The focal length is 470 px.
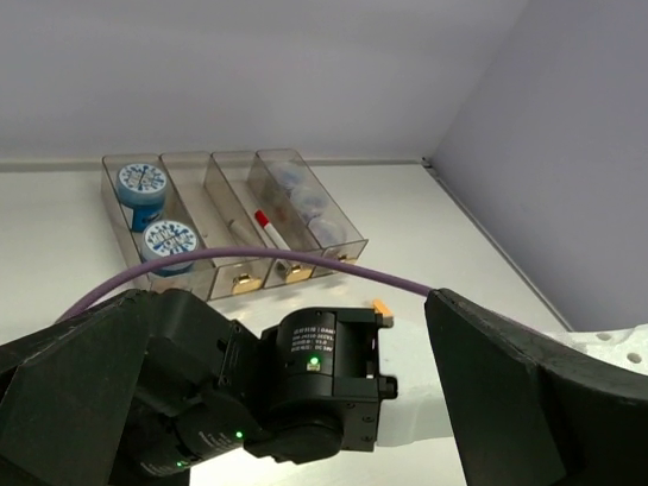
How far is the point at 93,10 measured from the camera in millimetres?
551

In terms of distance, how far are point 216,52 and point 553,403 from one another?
2.266 feet

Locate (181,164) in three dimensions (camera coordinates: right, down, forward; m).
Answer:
(-0.219, -0.120, 0.704)

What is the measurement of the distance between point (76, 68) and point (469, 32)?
0.670m

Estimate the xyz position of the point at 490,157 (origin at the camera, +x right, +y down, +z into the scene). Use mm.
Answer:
(342, -177, 972)

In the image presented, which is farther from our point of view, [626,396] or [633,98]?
[633,98]

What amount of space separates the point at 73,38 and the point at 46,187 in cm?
19.4

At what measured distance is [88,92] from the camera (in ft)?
2.030

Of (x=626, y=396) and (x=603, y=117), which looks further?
(x=603, y=117)

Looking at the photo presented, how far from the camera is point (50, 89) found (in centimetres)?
59.3

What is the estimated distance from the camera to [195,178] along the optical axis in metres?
0.722

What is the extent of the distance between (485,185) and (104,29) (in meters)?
0.758

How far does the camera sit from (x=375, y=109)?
0.906 m

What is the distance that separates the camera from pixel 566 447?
7.3cm

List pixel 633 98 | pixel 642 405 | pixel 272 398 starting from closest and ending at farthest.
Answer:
1. pixel 642 405
2. pixel 272 398
3. pixel 633 98

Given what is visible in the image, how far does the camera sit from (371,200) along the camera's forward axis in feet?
2.848

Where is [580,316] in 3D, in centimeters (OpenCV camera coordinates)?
(46.1, 13.3, 84.8)

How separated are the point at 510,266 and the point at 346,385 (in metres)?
0.717

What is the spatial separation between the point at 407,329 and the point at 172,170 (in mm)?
531

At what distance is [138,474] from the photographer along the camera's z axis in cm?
31.0

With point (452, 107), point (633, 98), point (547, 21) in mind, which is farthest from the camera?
point (452, 107)

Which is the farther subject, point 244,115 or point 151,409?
point 244,115

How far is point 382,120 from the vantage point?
938 mm
